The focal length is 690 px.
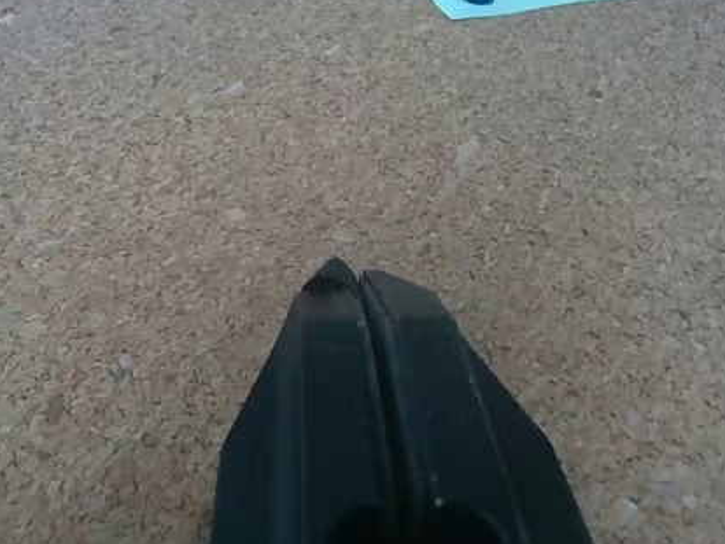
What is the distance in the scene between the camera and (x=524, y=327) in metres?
0.11

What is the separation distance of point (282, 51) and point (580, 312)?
0.09m

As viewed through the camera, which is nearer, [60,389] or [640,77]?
[60,389]

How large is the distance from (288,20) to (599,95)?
7.2 cm

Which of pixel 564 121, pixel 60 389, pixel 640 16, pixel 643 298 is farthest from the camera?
pixel 640 16

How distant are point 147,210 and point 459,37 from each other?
0.09 metres

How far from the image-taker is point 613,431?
0.10 m

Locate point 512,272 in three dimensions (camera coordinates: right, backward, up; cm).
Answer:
(2.4, -11.7, 0.0)

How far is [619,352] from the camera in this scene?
109mm

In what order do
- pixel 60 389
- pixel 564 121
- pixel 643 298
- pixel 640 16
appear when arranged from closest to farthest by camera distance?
1. pixel 60 389
2. pixel 643 298
3. pixel 564 121
4. pixel 640 16

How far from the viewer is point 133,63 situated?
0.14 meters

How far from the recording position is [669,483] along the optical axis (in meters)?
0.10

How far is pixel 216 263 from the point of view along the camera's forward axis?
113 millimetres

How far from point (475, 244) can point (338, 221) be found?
0.078 ft

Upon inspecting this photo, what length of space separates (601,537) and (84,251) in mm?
87

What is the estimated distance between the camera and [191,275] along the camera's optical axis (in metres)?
0.11

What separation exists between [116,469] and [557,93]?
11.4 centimetres

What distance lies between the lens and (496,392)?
3.08 inches

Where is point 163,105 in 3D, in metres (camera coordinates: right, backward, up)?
(-0.041, -0.136, 0.034)

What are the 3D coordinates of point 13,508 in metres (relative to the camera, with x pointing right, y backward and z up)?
(-0.045, -0.086, -0.030)

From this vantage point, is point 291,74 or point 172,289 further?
point 291,74

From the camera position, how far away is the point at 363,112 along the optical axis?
0.14 m

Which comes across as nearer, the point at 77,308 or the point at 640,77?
the point at 77,308
